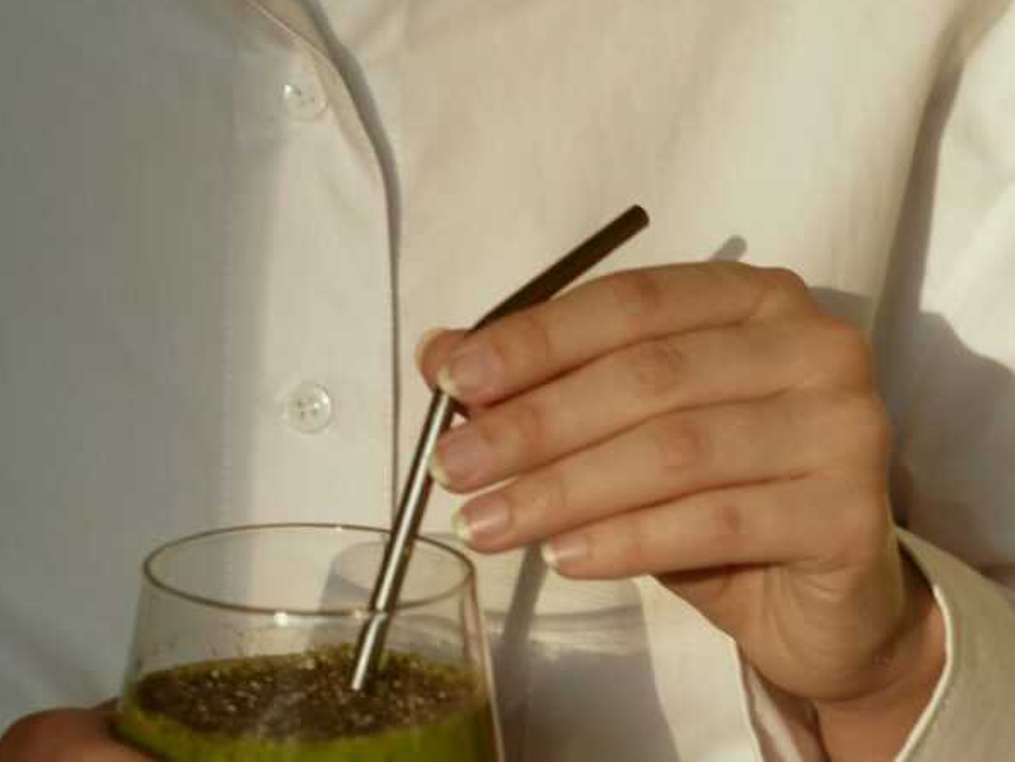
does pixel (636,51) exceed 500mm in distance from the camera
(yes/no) yes
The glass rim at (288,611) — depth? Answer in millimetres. 566mm
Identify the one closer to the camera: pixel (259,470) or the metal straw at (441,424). the metal straw at (441,424)
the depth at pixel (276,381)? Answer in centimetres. 77.8cm
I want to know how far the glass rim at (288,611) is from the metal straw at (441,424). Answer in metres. 0.060m
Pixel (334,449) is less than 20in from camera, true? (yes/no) no
